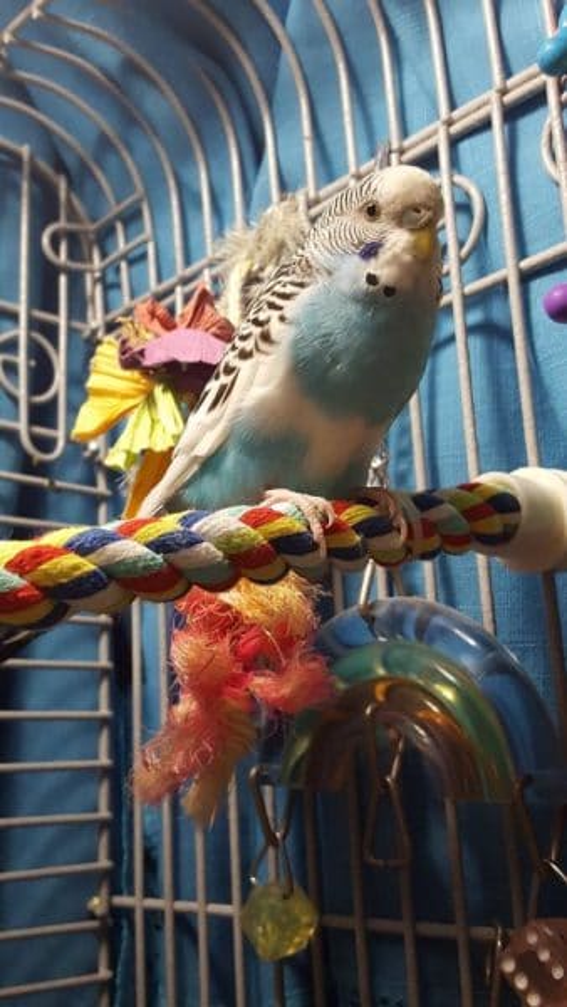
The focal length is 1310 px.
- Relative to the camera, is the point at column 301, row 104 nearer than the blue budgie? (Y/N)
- N
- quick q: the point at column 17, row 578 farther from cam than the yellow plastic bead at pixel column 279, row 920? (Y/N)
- N
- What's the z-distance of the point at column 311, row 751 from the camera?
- 0.396 metres
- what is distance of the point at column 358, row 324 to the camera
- 0.342 metres
